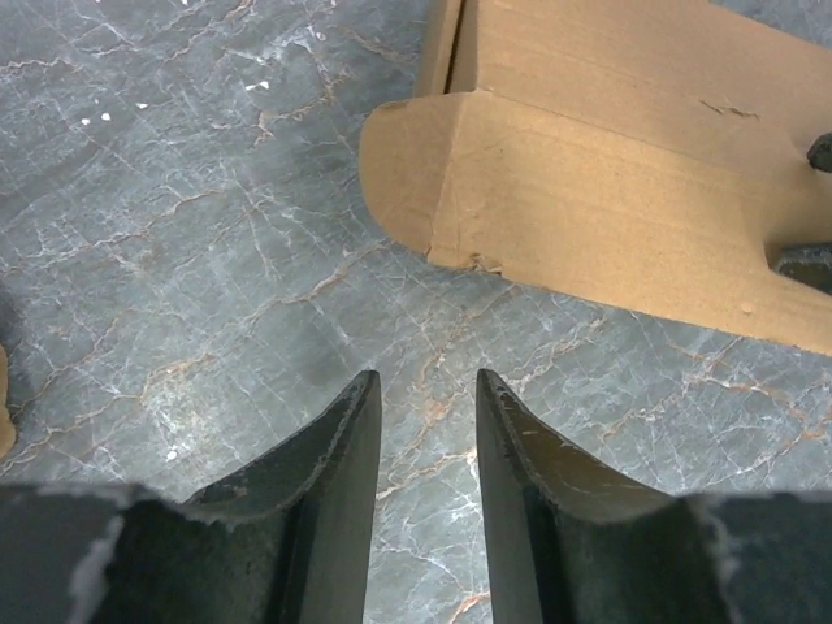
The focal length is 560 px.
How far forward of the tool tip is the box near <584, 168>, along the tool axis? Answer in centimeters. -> 5.6
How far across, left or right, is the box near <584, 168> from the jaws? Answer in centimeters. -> 4.6 right
